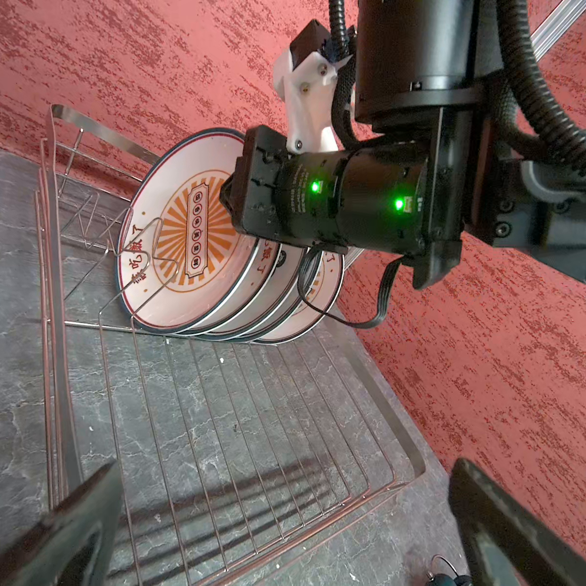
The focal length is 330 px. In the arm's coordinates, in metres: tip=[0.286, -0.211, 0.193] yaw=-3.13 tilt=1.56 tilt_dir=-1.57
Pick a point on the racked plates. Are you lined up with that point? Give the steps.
Racked plates: at (278, 304)
Going straight down, the gripper lands: below the image
Gap right in the image ≈ 0.039 m
Gap up in the image ≈ 0.215 m
Image right, in the arm's axes = (cos(yaw), sin(yaw)) = (cos(-3.13), sin(-3.13)) = (-1.000, -0.012)
Image up, in the arm's axes = (-sin(yaw), cos(yaw)) = (0.012, -1.000)
Move = gap right × image right + gap up × image up = 0.039 × (-1.000, -0.012) + 0.215 × (0.012, -1.000) = (-0.036, -0.215) m
Goal = tip + move = (0.286, -0.211) + (-0.036, -0.215) = (0.250, -0.426) m
Distance to move = √((-0.036)² + (-0.215)²) = 0.218 m
Lined up (within 0.02 m)? 0.218 ≥ 0.02, so no
